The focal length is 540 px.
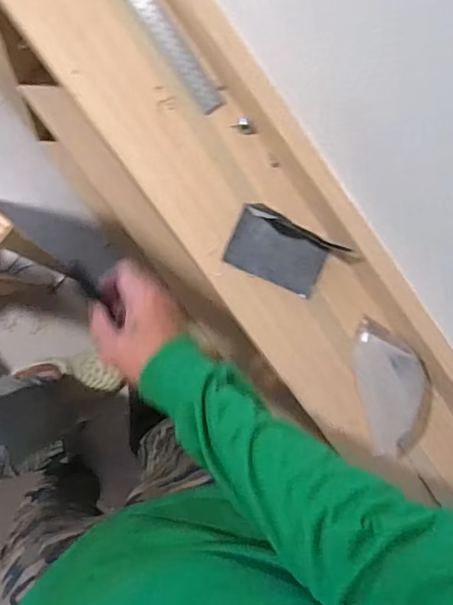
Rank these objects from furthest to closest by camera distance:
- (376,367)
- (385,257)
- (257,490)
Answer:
(385,257) → (376,367) → (257,490)

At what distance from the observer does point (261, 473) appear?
433 millimetres

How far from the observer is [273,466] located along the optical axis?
0.429m

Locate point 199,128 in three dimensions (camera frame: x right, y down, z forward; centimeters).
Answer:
(-3.1, -19.1, 60.6)

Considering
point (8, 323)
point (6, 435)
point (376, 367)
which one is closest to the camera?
point (376, 367)

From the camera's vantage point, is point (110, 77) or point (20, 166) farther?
point (20, 166)

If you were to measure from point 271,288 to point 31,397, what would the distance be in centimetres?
48.3

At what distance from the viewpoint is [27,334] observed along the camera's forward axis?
132.4 cm

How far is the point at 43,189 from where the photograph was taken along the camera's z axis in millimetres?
1344

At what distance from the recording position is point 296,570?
1.369 feet

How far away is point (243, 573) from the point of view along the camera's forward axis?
40.2 centimetres

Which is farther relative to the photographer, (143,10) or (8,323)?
(8,323)

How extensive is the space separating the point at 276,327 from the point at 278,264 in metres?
0.072

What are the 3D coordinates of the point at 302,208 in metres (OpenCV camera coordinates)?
(0.085, -0.106, 0.635)

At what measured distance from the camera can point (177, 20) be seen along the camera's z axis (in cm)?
60.0

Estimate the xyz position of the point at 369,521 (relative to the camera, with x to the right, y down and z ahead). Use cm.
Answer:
(9.9, 15.4, 38.5)

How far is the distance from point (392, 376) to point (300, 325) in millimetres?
117

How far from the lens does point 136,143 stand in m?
0.599

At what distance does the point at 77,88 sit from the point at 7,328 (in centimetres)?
88.1

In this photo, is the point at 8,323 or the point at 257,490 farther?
the point at 8,323

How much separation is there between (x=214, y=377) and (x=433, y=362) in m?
0.296

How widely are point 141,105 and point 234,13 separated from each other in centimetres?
13.1

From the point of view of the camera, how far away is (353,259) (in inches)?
24.80
